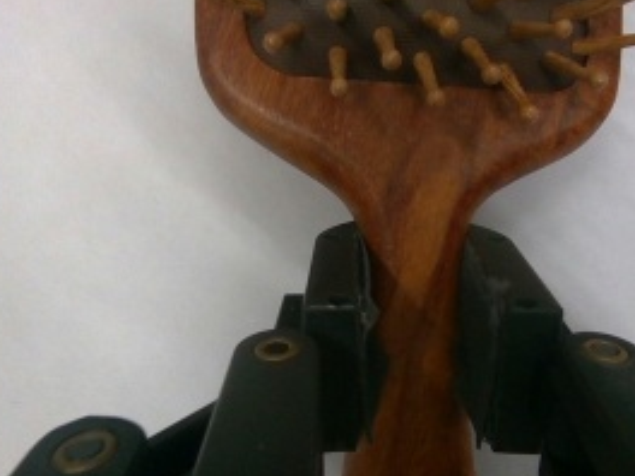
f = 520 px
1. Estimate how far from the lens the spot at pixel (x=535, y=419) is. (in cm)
6.9
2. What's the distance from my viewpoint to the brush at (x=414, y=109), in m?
0.080
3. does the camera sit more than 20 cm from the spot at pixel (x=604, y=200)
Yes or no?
No.
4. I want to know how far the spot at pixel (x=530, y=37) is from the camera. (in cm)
7.6
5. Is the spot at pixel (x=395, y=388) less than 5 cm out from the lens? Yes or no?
No.
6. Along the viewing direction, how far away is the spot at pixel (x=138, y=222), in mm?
117
